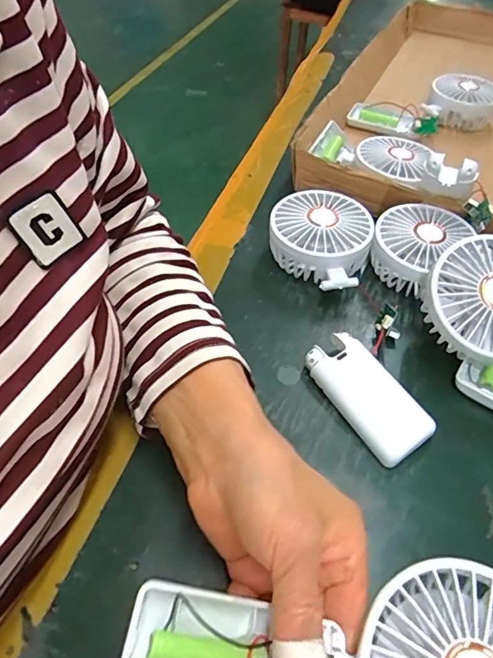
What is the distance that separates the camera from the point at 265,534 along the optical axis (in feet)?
0.689

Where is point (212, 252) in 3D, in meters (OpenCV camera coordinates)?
(-0.030, -0.070, 0.423)

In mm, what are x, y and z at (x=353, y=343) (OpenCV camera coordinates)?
(77, 10, 334)

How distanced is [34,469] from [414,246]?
0.307 metres

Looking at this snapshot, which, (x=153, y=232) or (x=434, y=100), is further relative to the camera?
(x=434, y=100)

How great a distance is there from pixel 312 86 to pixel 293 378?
1.683 ft

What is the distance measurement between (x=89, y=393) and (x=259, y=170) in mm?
362

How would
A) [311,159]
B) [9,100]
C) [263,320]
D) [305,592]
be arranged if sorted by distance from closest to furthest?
[9,100], [305,592], [263,320], [311,159]

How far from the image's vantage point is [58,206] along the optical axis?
0.201 meters

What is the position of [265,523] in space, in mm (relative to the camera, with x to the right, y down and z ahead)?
(9, 82, 210)

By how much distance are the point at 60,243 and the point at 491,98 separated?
22.31 inches

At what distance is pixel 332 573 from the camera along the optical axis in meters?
0.227

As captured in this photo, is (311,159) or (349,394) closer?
(349,394)

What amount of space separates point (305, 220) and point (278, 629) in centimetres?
28.0

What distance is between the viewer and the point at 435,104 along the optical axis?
21.77 inches

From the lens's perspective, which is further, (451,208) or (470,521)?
(451,208)

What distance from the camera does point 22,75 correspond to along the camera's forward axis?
7.22 inches

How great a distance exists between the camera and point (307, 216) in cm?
38.5

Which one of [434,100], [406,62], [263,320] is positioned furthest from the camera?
[406,62]

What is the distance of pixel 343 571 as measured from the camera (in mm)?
226

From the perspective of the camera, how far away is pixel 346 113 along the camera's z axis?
57.2 cm

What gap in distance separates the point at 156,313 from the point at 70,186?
10.2 centimetres

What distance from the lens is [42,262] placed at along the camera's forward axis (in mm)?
205
